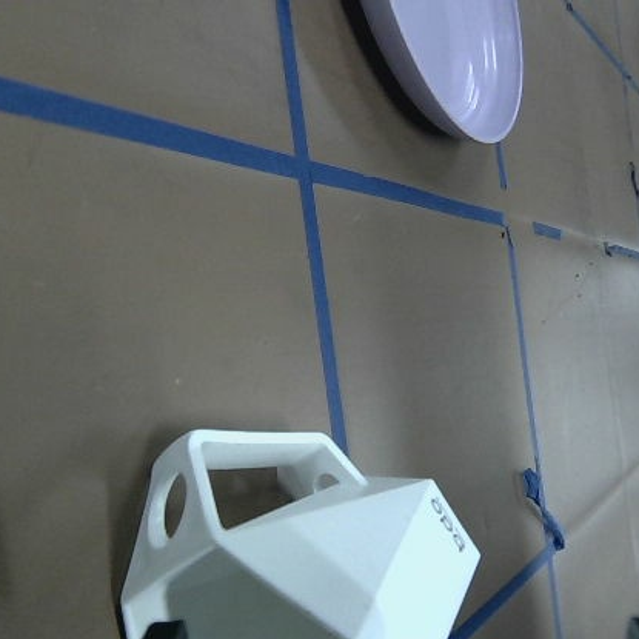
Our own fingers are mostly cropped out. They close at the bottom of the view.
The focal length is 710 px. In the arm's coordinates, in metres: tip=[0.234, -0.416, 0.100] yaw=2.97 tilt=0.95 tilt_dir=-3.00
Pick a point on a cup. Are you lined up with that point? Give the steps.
Cup: pixel (305, 608)
Spot straight below the gripper: (312, 615)
Gap right in the image ≈ 0.000 m
Gap up in the image ≈ 0.001 m
Image right, in the arm's axes = (cos(yaw), sin(yaw)) = (cos(2.97), sin(2.97)) = (-0.985, 0.171)
Image up, in the arm's axes = (-sin(yaw), cos(yaw)) = (-0.171, -0.985)
Move = gap right · image right + gap up · image up = 0.000 · (-0.985, 0.171) + 0.001 · (-0.171, -0.985) = (0.000, -0.001) m
Goal = tip + move = (0.234, -0.416) + (0.000, -0.001) = (0.234, -0.417) m
Length of the move = √(0.000² + (-0.001)²) = 0.001 m
Lined up (within 0.02 m)? 0.001 < 0.02, so yes
